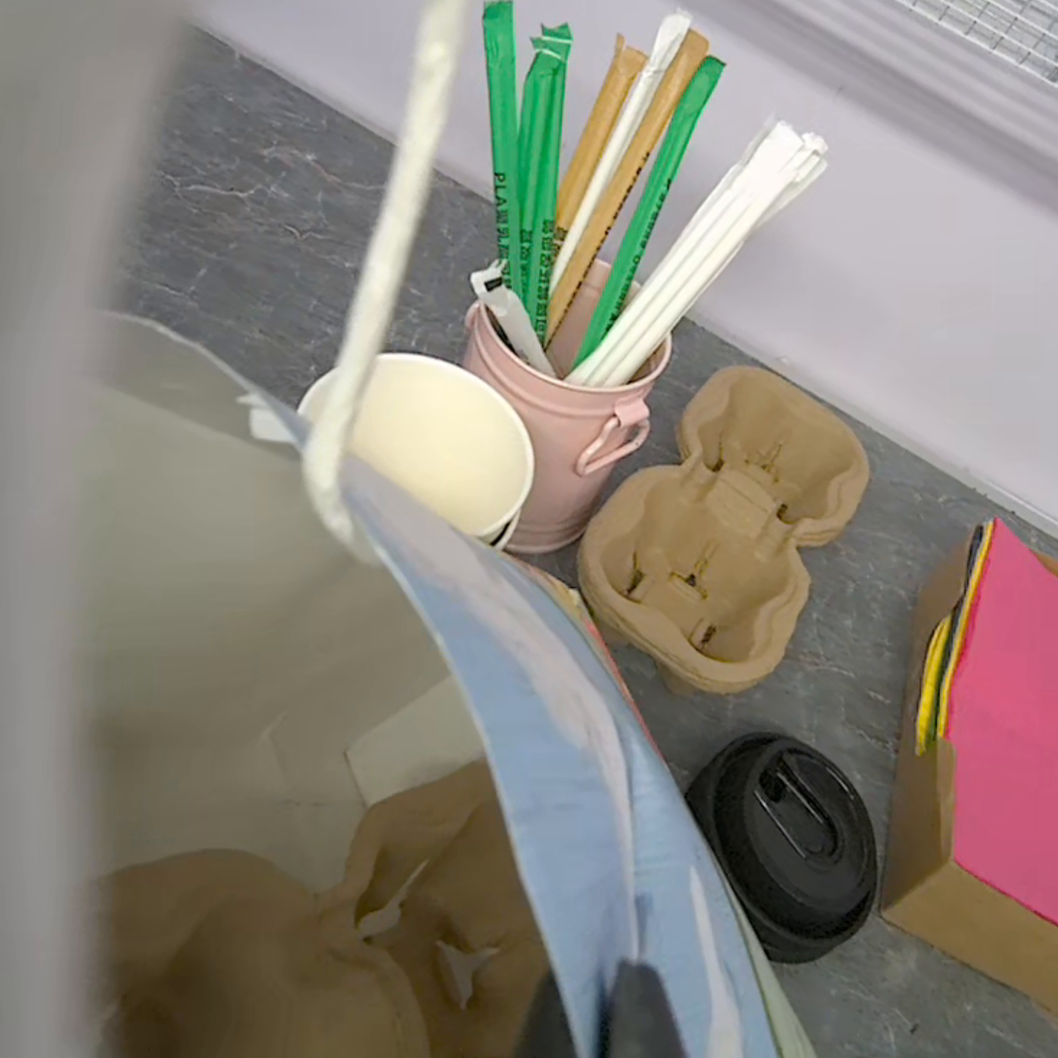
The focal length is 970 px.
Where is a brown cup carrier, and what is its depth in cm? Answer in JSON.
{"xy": [686, 561], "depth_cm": 50.9}
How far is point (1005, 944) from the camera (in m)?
0.422
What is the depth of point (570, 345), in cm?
49.6
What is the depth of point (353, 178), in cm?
66.2
